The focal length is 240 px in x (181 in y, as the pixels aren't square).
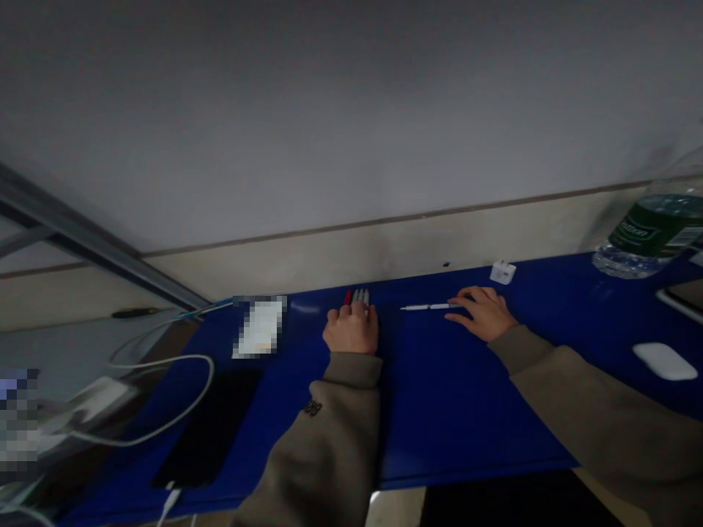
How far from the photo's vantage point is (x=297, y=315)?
0.532 meters

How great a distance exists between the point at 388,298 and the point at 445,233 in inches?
8.21

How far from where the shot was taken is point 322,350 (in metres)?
0.441

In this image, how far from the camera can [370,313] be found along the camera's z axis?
421 mm

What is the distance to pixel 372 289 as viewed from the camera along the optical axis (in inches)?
21.03

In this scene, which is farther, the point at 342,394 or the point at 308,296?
the point at 308,296

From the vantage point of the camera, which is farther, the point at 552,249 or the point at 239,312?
the point at 239,312

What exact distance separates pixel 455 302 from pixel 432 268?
0.456 feet

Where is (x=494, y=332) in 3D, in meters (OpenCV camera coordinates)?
(0.209, 0.134, 0.312)

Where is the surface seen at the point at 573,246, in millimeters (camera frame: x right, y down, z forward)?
(482, -51, 432)

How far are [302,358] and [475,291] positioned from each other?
0.339 metres

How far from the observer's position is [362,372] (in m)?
0.333

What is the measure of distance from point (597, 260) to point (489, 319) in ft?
1.036

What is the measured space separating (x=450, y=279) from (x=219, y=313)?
0.541 m

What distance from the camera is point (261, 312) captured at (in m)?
0.581

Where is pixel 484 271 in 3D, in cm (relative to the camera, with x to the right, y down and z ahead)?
(31.5, 2.3, 51.4)

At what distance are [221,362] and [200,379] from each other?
0.125ft

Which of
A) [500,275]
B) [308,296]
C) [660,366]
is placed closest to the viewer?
[660,366]

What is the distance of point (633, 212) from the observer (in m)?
0.306

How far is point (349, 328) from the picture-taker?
1.194 feet

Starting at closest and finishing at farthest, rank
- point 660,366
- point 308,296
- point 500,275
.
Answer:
point 660,366 → point 500,275 → point 308,296

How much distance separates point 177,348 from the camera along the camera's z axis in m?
0.549

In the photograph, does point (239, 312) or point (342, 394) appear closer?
point (342, 394)
